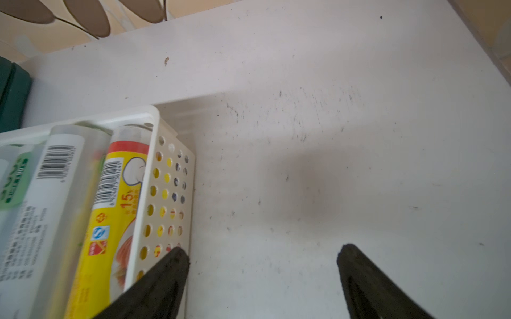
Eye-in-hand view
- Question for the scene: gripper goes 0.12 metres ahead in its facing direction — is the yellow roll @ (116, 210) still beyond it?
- no
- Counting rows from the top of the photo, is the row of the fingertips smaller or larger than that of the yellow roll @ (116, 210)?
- larger
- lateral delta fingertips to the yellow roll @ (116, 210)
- 11.9 centimetres left
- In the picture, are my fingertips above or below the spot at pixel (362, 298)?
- above
